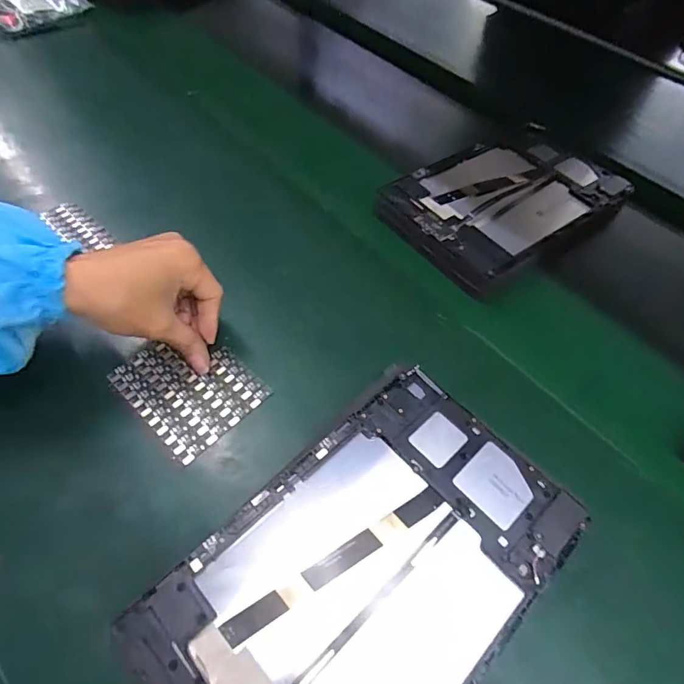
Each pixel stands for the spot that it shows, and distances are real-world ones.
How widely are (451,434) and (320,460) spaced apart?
0.296ft

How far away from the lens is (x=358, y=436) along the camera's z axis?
1.003 ft

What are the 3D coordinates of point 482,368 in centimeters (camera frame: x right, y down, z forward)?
(10.7, 2.0, 35.0)

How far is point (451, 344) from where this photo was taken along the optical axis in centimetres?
37.3

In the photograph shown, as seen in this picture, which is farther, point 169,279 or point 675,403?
point 675,403

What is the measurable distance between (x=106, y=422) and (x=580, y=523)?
12.74 inches

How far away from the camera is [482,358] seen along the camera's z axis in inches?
13.99

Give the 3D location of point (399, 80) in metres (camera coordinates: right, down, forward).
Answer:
(0.087, -0.395, 0.695)

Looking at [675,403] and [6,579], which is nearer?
[6,579]

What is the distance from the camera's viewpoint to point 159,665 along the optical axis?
0.233 metres

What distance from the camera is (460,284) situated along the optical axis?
0.405m

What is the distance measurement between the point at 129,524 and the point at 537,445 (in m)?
0.276

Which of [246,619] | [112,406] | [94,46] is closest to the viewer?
[246,619]

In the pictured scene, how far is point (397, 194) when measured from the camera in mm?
451

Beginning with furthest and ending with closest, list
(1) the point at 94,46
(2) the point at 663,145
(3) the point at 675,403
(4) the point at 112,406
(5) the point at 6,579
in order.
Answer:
(2) the point at 663,145 > (1) the point at 94,46 > (3) the point at 675,403 > (4) the point at 112,406 > (5) the point at 6,579

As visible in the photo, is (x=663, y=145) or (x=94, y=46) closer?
(x=94, y=46)

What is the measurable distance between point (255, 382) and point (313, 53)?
0.714 metres

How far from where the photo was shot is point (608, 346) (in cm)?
39.3

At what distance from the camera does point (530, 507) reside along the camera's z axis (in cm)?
28.6

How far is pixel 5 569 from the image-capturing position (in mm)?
276

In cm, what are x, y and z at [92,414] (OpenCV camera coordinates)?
(-18.2, 5.3, 33.6)

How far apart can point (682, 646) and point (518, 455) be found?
134 millimetres

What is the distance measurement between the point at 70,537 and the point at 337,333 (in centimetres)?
23.7
